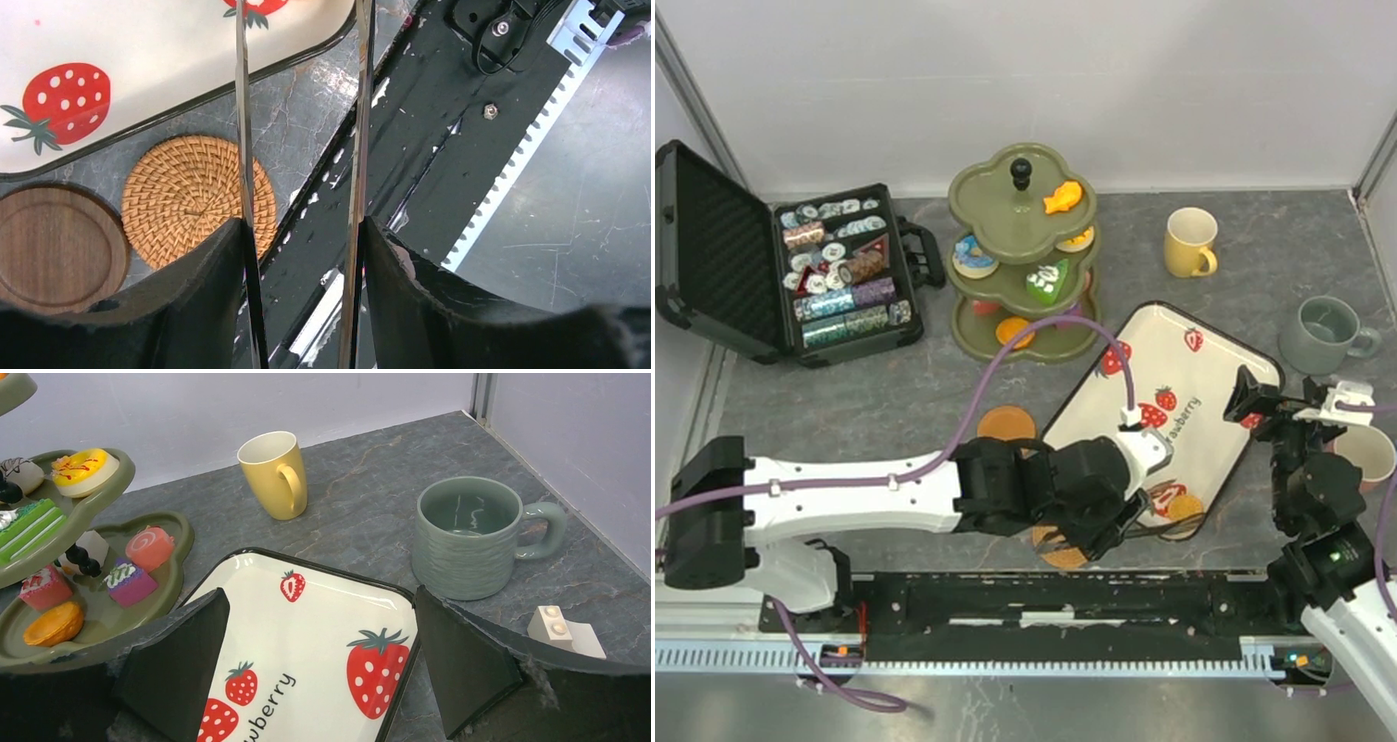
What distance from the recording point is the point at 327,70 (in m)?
0.259

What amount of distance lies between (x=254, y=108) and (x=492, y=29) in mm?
166

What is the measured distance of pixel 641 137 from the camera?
0.319m

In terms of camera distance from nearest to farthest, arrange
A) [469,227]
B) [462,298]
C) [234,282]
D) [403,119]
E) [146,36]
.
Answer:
[462,298] < [234,282] < [146,36] < [403,119] < [469,227]

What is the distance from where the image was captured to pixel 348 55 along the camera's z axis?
260mm

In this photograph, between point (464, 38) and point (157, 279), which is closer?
point (157, 279)

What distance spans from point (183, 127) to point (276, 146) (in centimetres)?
6.0

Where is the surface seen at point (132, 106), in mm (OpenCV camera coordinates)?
(-116, -47, 233)

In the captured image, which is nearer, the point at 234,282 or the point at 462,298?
the point at 462,298

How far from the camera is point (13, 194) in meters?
0.228

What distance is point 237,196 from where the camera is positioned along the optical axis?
258mm

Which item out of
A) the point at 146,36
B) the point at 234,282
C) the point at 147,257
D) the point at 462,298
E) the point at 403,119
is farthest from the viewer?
the point at 403,119

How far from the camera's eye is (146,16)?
0.744 ft

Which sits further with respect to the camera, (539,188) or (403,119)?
(539,188)

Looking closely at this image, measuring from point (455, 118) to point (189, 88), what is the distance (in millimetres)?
179

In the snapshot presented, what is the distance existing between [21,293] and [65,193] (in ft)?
0.234

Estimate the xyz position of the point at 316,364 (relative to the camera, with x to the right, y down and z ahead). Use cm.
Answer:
(-0.7, 13.4, 30.1)

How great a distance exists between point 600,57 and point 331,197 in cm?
22.3

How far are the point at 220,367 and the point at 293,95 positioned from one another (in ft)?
0.612

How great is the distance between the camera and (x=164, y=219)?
251 millimetres

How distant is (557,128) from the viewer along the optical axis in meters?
0.302

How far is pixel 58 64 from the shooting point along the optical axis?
222 mm

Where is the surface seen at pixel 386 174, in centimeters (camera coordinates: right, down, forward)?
(4.2, -0.7, 28.2)
